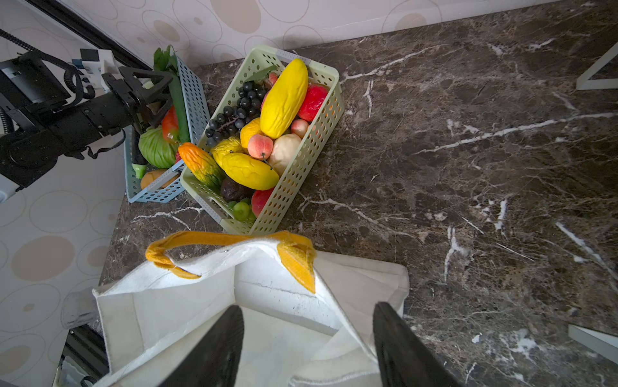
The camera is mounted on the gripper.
the orange-green gourd sideways correction ... left: 7.6 inches
the orange-green gourd camera distance ... 15.5 inches
